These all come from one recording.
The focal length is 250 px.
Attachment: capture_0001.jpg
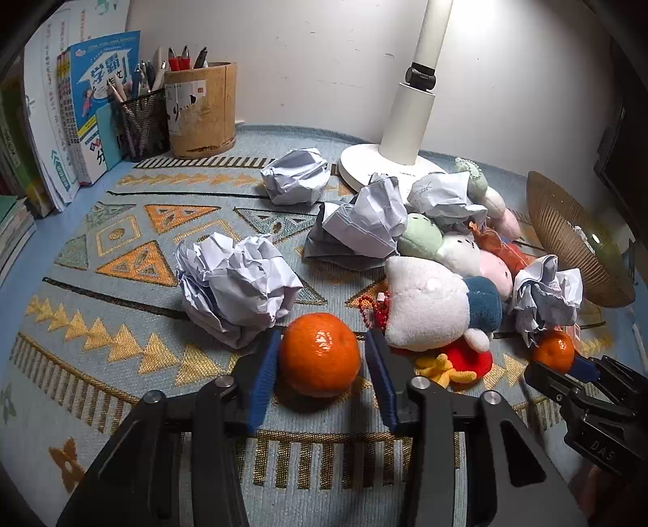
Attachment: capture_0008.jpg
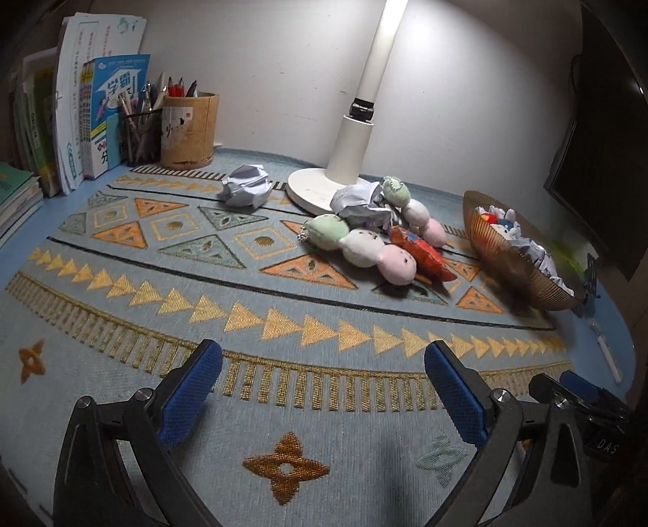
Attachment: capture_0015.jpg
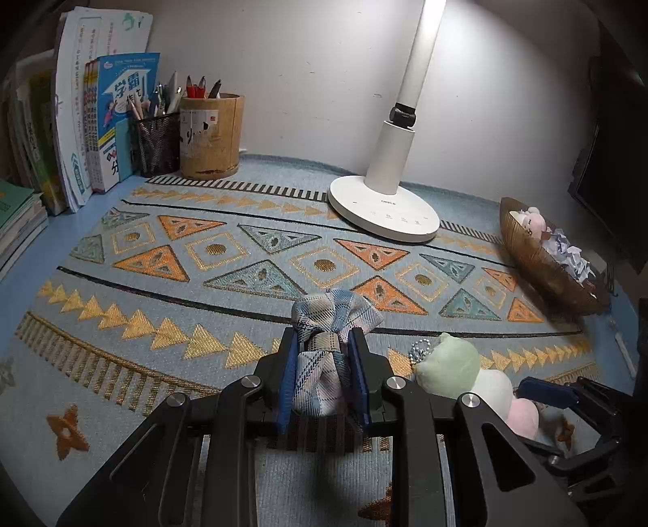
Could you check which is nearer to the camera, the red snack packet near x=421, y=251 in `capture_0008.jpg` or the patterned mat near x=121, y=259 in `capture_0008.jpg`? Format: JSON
{"result": "patterned mat"}
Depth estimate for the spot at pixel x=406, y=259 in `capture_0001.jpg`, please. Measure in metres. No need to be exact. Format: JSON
{"result_m": 0.14}
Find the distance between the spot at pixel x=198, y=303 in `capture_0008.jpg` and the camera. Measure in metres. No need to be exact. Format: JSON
{"result_m": 0.16}
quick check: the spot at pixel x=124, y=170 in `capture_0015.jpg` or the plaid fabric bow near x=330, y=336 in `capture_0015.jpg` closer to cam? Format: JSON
{"result": "plaid fabric bow near x=330, y=336 in `capture_0015.jpg`"}
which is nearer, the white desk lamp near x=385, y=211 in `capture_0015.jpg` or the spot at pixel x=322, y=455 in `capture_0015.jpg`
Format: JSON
{"result": "spot at pixel x=322, y=455 in `capture_0015.jpg`"}
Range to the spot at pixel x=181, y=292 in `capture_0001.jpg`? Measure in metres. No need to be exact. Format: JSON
{"result_m": 0.14}
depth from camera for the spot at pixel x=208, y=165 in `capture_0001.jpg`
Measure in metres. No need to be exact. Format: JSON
{"result_m": 0.25}
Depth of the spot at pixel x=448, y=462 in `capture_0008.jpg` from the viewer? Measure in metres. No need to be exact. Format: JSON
{"result_m": 0.11}
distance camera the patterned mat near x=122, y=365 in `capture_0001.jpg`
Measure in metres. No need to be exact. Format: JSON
{"result_m": 0.10}
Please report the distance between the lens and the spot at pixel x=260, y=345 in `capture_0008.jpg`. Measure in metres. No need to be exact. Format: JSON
{"result_m": 0.15}
